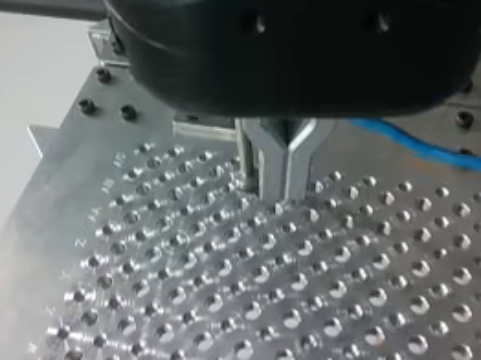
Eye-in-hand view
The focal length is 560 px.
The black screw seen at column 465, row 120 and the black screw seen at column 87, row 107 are 24.1 centimetres apart.
